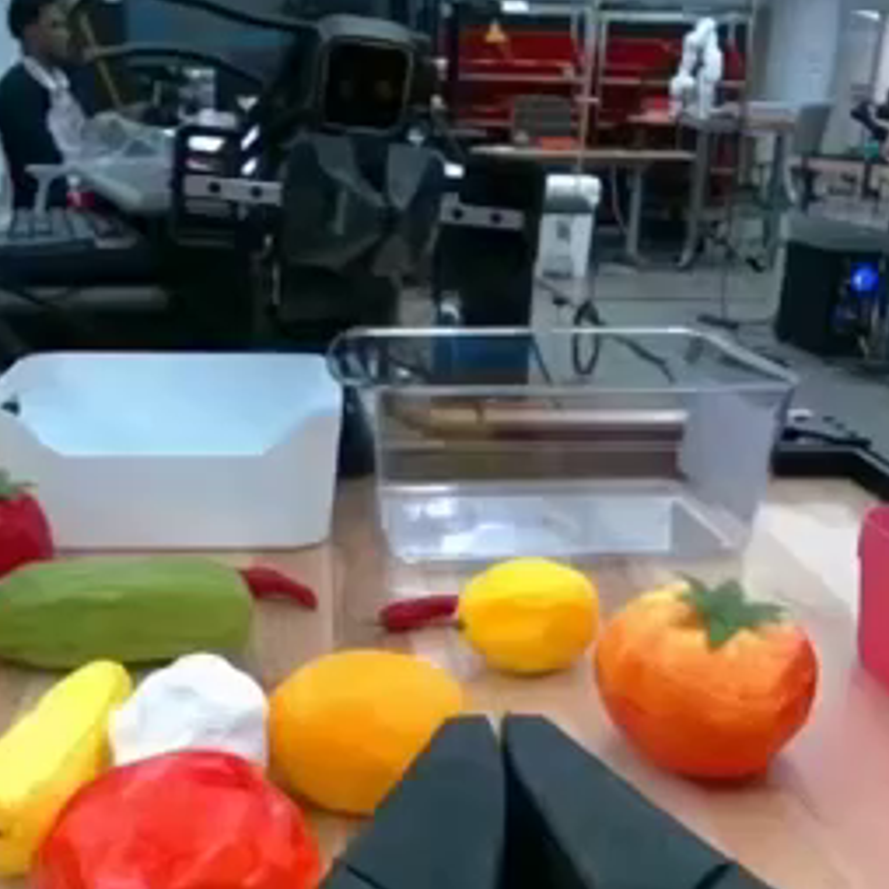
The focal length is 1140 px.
What should the robot do to move the red pepper at (285, 586) to where the orange-red toy tomato at (705, 663) is? Give the distances along the camera's left/right, up/down and forward/back. (Unit: centimetres)
16.4cm to the right, 2.6cm down, 16.4cm back
Is the orange-red toy tomato at (705, 663) under 4cm wide? Reply YES or NO.
NO
